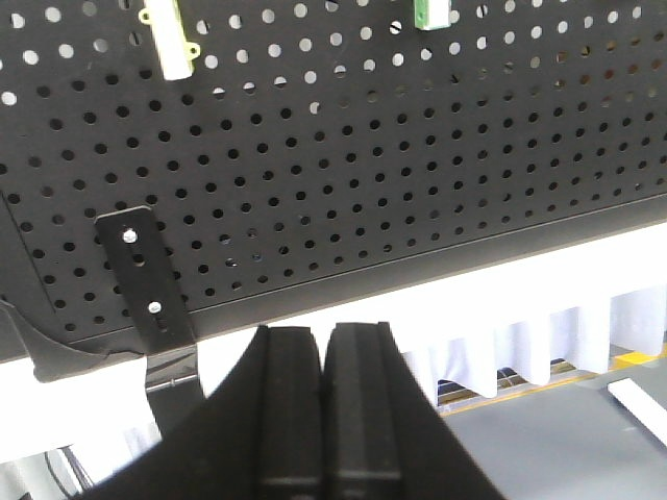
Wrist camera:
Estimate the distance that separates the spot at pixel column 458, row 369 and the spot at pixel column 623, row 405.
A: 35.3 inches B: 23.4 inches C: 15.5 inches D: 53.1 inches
C
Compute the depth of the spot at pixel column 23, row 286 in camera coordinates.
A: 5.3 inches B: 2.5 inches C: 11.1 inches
C
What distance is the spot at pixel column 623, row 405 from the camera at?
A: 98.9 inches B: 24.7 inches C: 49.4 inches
C
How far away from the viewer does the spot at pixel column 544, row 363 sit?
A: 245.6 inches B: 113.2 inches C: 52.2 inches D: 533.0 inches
C
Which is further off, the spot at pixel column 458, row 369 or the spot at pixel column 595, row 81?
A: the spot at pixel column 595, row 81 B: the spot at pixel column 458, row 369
B
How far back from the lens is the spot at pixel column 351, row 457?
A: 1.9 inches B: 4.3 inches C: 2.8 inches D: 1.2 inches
C
